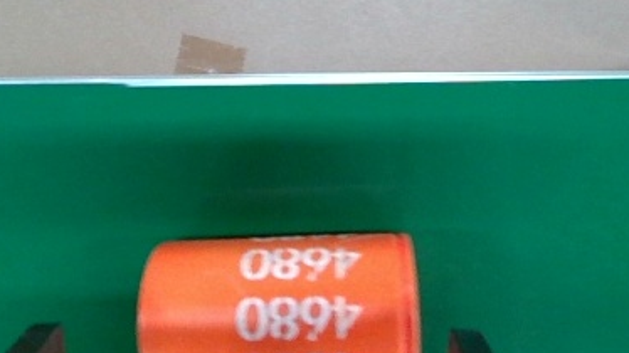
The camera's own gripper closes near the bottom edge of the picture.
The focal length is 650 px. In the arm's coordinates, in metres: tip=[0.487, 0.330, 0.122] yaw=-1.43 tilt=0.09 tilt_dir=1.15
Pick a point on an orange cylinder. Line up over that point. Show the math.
Orange cylinder: at (276, 313)
Going straight down, the gripper lands at: (268, 326)
Error right in the picture ~ 0.003 m
Error up in the picture ~ 0.004 m
Picture right, in the arm's axes = (cos(yaw), sin(yaw)) = (cos(-1.43), sin(-1.43)) = (0.140, -0.990)
Picture up, in the arm's axes = (-sin(yaw), cos(yaw)) = (0.990, 0.140)
Move = error right * picture right + error up * picture up = 0.003 * (0.140, -0.990) + 0.004 * (0.990, 0.140) = (0.004, -0.002) m
Target = tip + move = (0.487, 0.330) + (0.004, -0.002) = (0.491, 0.328) m
Distance to move = sqrt(0.004**2 + (-0.002)**2) = 0.004 m
Lined up already (within 0.02 m)? 0.004 < 0.02, so yes
